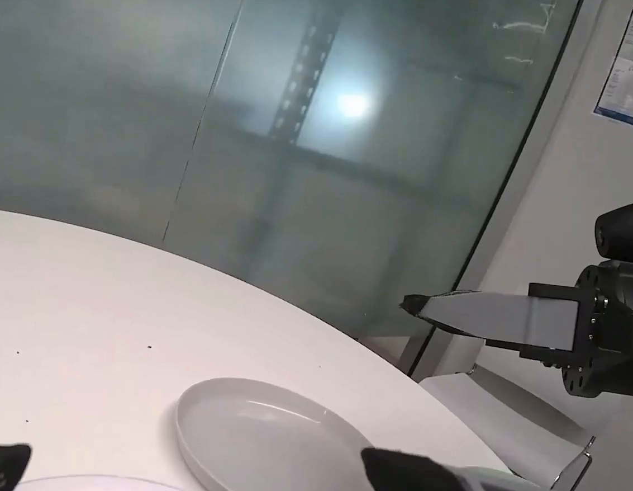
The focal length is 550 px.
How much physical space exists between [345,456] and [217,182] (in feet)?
2.575

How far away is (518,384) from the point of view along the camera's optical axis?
1.972 m

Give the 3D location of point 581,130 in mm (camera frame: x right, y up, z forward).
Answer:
(915, 400, 1991)

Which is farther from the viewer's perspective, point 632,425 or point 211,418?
point 632,425

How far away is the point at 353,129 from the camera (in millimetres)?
1402

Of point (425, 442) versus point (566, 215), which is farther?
point (566, 215)

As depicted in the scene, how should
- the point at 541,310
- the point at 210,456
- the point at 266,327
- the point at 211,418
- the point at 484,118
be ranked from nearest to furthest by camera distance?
the point at 541,310 < the point at 210,456 < the point at 211,418 < the point at 266,327 < the point at 484,118

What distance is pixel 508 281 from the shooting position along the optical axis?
2.125 meters

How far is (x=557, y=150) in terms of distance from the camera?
2036 mm

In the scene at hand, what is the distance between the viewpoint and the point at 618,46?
1.914m

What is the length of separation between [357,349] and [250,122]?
0.582 metres

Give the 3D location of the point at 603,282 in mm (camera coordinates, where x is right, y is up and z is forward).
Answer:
(155, -18, 306)

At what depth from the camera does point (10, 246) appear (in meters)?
0.626

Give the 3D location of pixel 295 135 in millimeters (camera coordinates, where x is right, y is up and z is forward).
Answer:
(-39, 251, 1269)

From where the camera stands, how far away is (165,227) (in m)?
1.112

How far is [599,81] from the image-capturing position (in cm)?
195.7

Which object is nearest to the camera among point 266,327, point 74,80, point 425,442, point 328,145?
point 425,442

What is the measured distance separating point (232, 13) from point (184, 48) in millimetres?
117

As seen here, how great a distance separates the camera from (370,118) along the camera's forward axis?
1.427 meters

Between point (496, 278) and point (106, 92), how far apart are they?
1.661 m

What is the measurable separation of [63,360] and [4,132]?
55.1 cm

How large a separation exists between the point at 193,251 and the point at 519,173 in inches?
53.91
